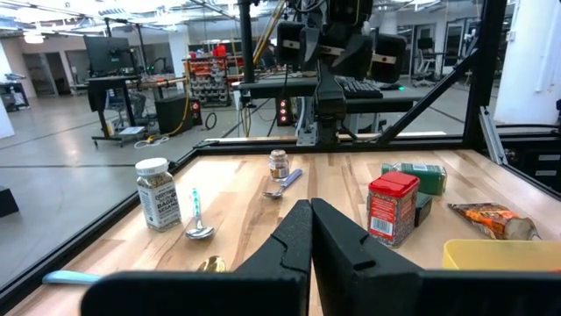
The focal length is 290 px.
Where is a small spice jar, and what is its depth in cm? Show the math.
Pixel: (154, 181)
Opposite edges: (150, 159), (164, 230)
Size in the image = sqrt((164 - 150)^2 + (230 - 159)^2) = 72 px
Actual size: about 11.3 cm
Distance = focal length * actual size / size in the image = 290 * 11.3 / 72 = 45.5 cm
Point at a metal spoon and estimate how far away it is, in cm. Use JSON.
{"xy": [273, 196], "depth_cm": 51.8}
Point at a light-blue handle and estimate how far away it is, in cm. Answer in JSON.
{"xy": [63, 276], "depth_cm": 34.4}
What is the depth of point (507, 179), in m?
0.54
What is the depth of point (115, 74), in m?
3.95
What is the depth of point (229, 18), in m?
4.70
